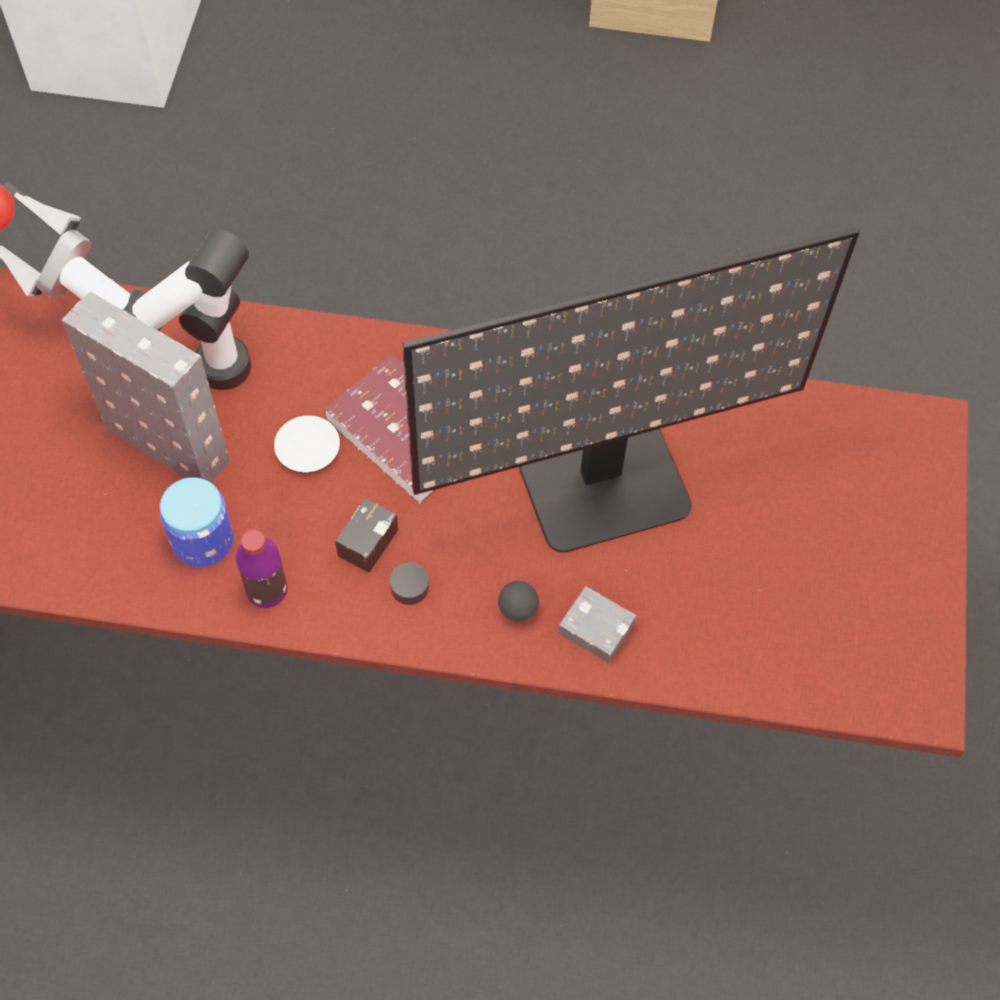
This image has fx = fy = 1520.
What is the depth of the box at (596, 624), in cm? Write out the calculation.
Actual size ≈ 8.5 cm
Edges: (570, 608), (623, 640)
Apparent size = √((623 − 570)² + (640 − 608)²) = 62 px
Distance = focal length × actual size ÷ apparent size = 1520 × 8.5 ÷ 62 = 208.4 cm
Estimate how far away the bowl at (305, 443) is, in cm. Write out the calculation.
Actual size ≈ 9.2 cm
Edges: (275, 443), (338, 443)
Apparent size = 338 − 275 = 63 px
Distance = focal length × actual size ÷ apparent size = 1520 × 9.2 ÷ 63 = 222.0 cm
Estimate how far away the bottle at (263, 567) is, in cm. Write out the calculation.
Actual size ≈ 5.7 cm
Edges: (240, 574), (281, 563)
Apparent size = √((281 − 240)² + (574 − 563)²) = 42 px
Distance = focal length × actual size ÷ apparent size = 1520 × 5.7 ÷ 42 = 206.3 cm
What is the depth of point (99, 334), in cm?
198.9
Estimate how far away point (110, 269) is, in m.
3.320
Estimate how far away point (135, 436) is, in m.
2.191
